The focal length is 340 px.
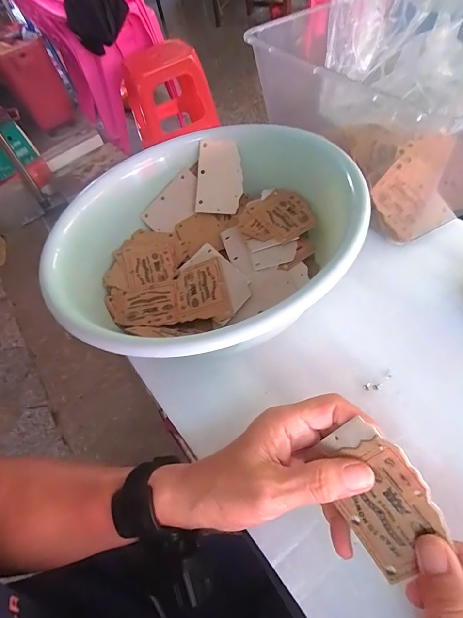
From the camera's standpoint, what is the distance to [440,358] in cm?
30.2

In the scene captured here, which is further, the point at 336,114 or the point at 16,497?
the point at 336,114

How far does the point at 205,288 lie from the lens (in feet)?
1.144

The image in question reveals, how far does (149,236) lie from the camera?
43.1cm

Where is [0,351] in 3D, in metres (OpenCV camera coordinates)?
(-0.911, 0.167, 1.348)

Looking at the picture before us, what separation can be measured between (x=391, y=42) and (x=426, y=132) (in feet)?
0.527

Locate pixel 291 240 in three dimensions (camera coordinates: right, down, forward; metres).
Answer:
(0.062, -0.071, 0.358)

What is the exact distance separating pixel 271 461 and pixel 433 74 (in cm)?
48.4

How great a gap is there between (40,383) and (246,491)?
1300 millimetres

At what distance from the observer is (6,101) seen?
1888 millimetres

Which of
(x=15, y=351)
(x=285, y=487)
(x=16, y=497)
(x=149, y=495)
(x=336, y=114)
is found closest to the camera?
(x=285, y=487)

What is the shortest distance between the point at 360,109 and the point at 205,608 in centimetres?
63.3

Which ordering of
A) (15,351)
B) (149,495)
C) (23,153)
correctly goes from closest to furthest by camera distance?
1. (149,495)
2. (15,351)
3. (23,153)

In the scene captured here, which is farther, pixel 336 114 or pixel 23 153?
pixel 23 153

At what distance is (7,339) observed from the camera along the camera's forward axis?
1376mm

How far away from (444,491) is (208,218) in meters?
0.353

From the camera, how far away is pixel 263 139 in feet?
1.297

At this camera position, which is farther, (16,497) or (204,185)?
(204,185)

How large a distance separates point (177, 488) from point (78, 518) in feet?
0.314

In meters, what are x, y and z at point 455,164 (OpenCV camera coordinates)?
(0.254, -0.165, 0.396)

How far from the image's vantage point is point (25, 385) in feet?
4.258

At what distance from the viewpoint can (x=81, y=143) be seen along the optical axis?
1887mm

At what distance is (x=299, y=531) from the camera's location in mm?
251
